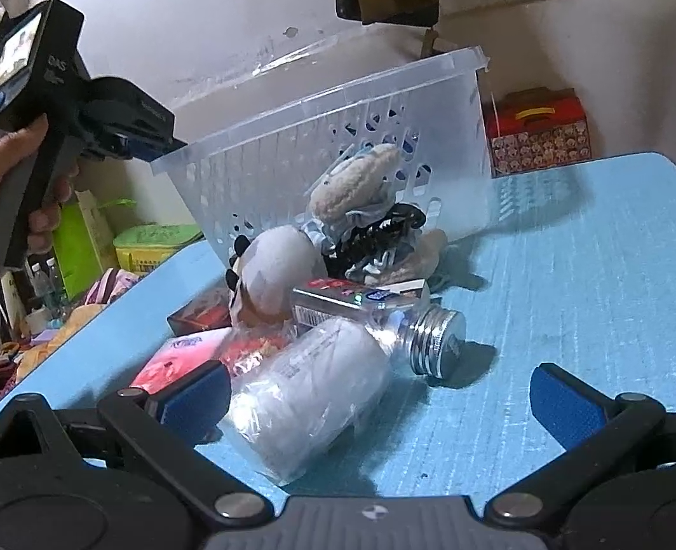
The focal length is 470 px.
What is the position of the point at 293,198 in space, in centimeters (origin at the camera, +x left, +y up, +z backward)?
(3.4, 5.7, -34.9)

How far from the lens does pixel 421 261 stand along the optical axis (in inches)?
10.71

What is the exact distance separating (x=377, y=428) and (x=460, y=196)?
0.631ft

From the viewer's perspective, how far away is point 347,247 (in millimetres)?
282

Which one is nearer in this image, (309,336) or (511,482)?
(511,482)

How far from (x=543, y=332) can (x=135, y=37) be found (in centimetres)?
138.9

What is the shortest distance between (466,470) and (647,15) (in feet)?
4.157

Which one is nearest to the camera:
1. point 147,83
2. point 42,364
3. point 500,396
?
point 500,396

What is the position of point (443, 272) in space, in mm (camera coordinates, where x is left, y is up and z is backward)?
(-68, 1, -300)

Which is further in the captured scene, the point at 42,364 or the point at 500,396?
the point at 42,364

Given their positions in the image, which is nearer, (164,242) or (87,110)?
(87,110)

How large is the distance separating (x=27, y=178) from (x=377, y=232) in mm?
233

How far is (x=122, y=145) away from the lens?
359mm

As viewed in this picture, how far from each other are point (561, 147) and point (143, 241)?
3.799 ft

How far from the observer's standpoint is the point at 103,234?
1.317 m

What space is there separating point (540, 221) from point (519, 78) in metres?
0.906

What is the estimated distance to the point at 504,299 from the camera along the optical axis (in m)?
0.247

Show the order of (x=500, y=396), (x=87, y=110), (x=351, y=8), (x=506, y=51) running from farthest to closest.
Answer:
(x=506, y=51) > (x=351, y=8) > (x=87, y=110) > (x=500, y=396)

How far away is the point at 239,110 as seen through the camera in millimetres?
1212

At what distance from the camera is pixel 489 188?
0.324 metres

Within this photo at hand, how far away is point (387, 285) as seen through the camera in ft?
0.880

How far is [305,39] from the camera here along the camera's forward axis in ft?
3.618

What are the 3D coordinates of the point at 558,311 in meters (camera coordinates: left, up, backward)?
(-0.109, -0.019, -0.218)
